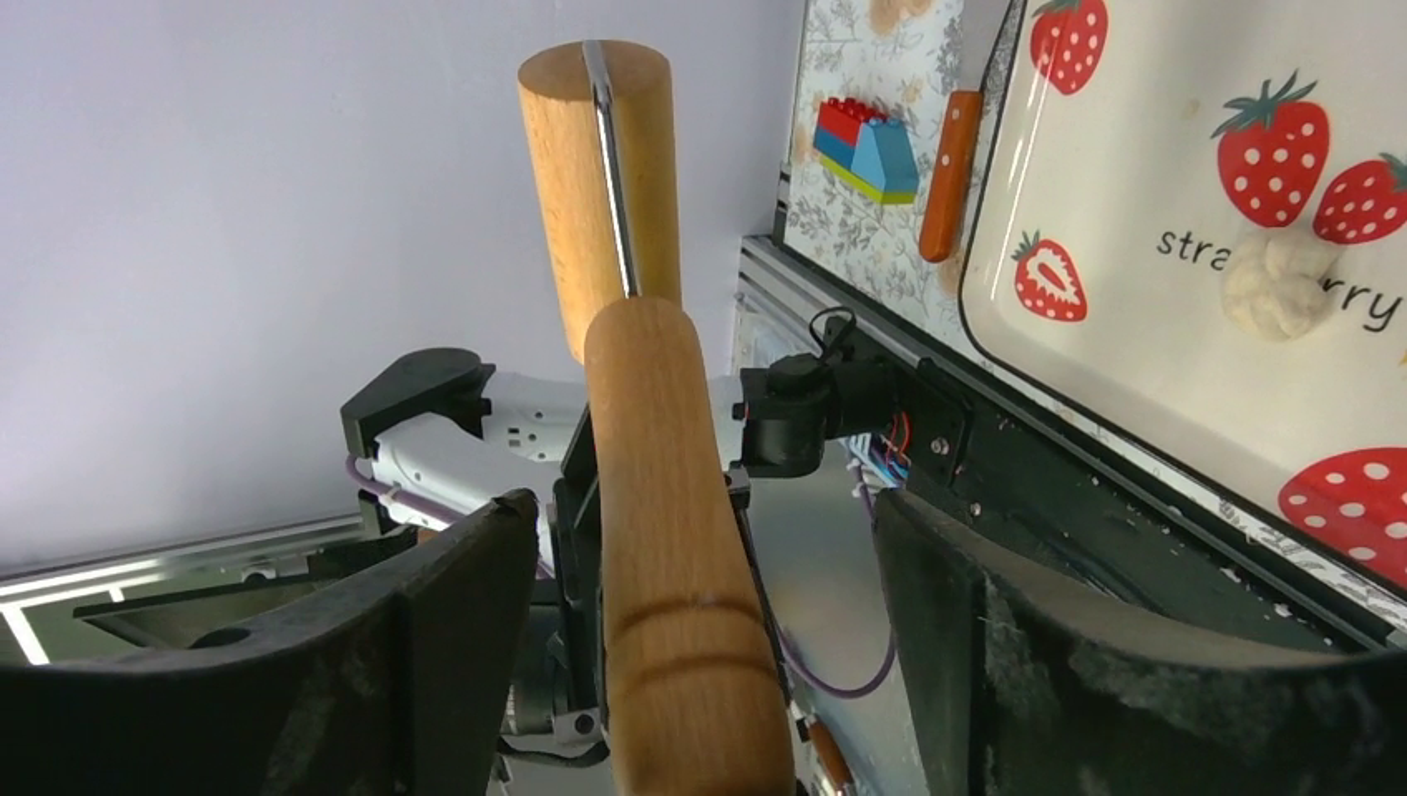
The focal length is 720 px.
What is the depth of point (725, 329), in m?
0.892
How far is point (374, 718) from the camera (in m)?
0.075
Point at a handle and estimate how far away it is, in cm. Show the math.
Location: (964, 100)
Opposite edges: (934, 260), (966, 91)
Apparent size = sqrt((966 - 934)^2 + (260 - 91)^2) = 172 px
True size ≈ 11.3 cm
Depth = focal length * true size / apparent size = 720 * 11.3 / 172 = 47.3 cm
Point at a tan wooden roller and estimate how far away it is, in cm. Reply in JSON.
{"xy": [555, 87], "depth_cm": 17.2}
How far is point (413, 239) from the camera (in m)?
0.697
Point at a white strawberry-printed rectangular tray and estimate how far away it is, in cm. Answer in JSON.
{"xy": [1203, 115], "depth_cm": 34.6}
